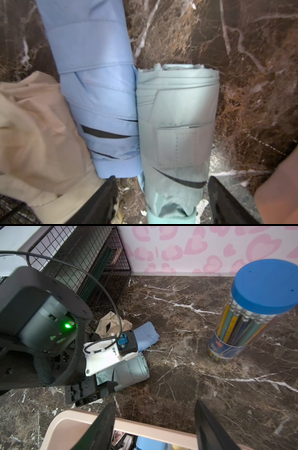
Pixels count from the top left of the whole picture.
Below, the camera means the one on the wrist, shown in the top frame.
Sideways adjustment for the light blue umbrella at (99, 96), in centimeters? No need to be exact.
left by 5 cm
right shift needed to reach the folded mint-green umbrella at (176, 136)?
yes
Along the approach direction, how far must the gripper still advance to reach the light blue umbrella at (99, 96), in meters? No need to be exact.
0.03 m
